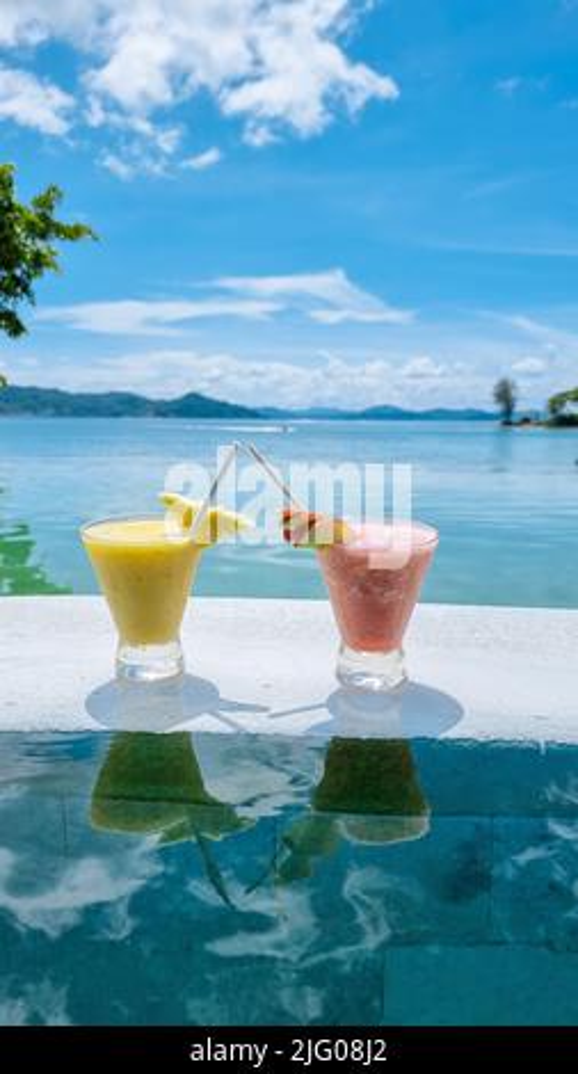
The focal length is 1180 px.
wondering how long the glass base at 371,670 is
(Unit: m) That's around 0.053 m.
how wide would u say the drinking straw at 213,490 is
(Unit: m) Around 0.005 m across.
Whats the length of the pink cocktail glass at 375,597
(Unit: m) 0.131 m or so.
what depth is the yellow cocktail glass at 145,588 at
(Unit: m) Looks like 0.912 m.
Guess the length of the yellow cocktail glass at 145,588. (Unit: m) 0.127 m or so.
